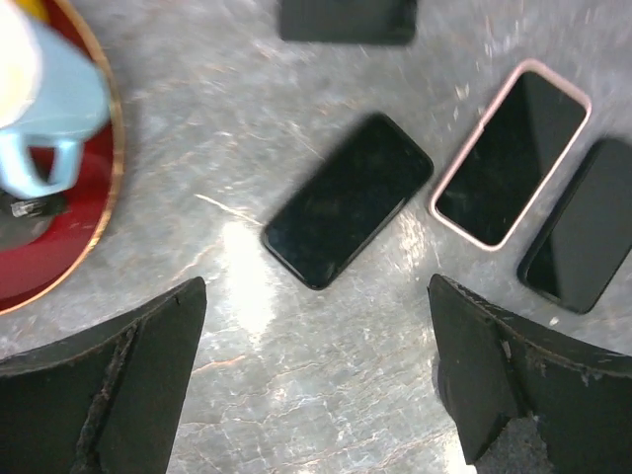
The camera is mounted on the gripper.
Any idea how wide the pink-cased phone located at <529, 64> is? Around 0.079 m.
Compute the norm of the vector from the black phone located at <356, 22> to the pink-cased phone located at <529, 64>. Around 0.148 m.
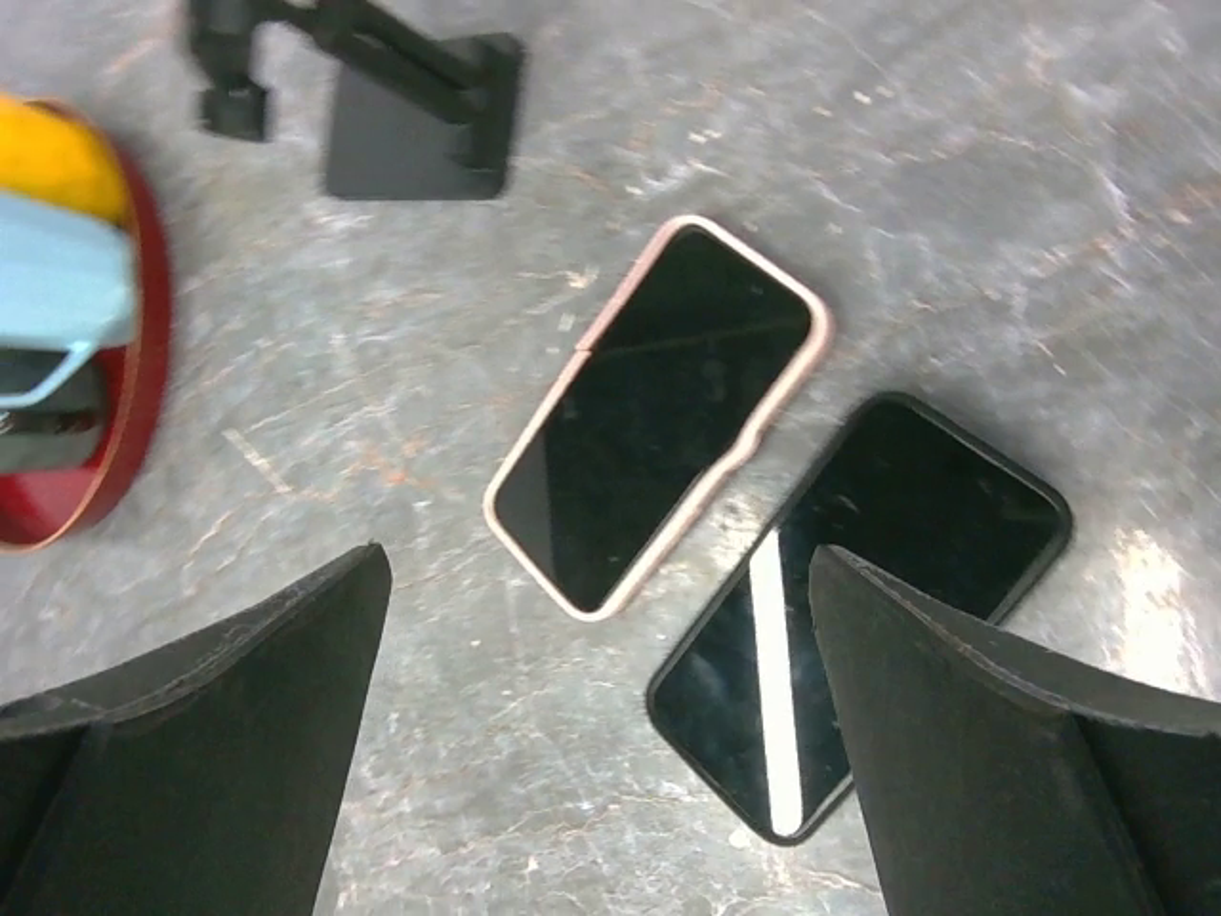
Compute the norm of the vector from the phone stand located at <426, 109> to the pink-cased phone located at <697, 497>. Around 0.186 m.
